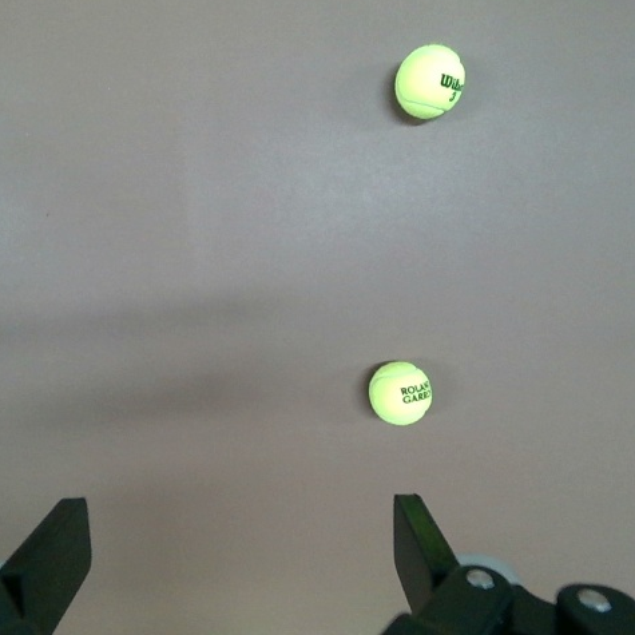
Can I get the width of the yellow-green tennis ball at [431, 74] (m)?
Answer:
0.064
